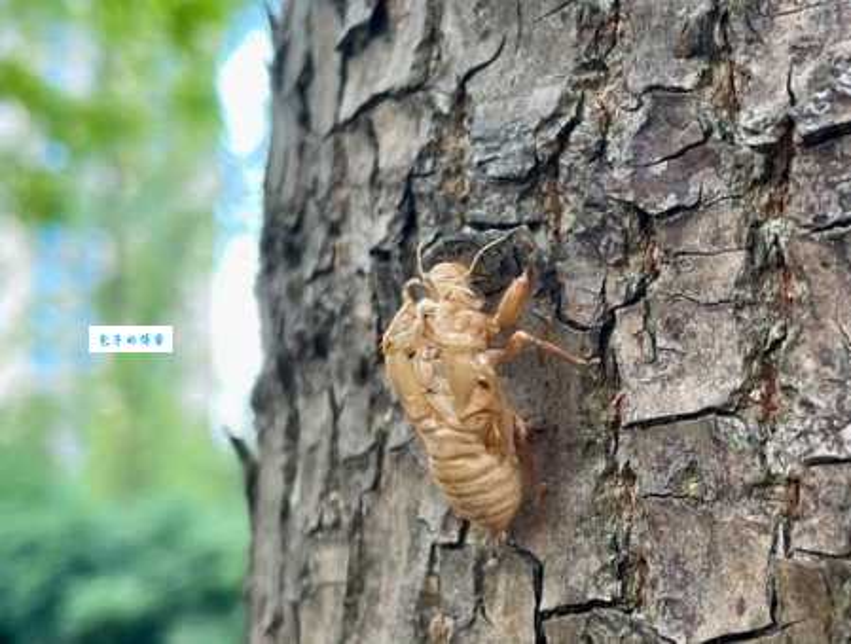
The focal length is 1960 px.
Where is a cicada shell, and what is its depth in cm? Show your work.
Location: (461, 387)
Endpoints: (442, 266), (491, 531)
Span in pixels = √((491 − 442)² + (531 − 266)²) = 269 px
Physical span ≈ 3.1 cm
Depth = focal length × physical span / span in pixels = 1960 × 3.1 / 269 = 22.6 cm
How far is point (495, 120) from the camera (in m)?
0.228
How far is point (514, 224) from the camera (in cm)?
22.4
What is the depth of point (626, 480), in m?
0.212
